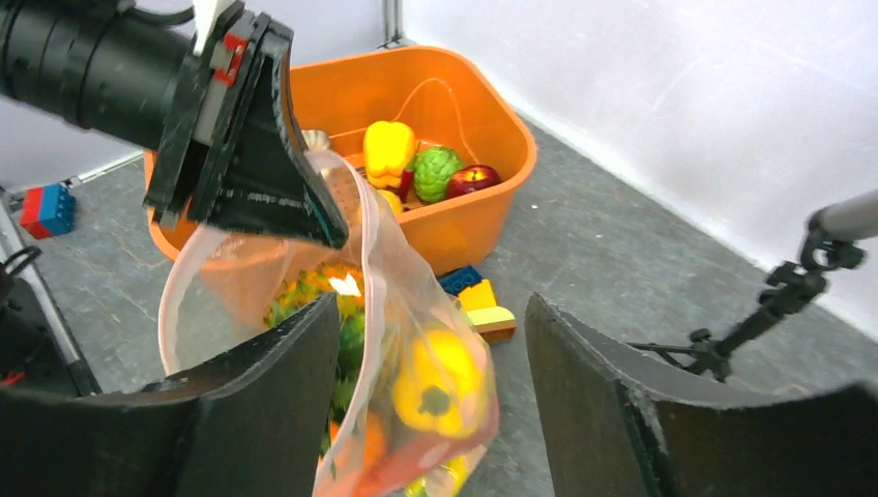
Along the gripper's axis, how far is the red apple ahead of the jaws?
0.312 meters
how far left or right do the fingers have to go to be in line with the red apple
Right: 0.048 meters
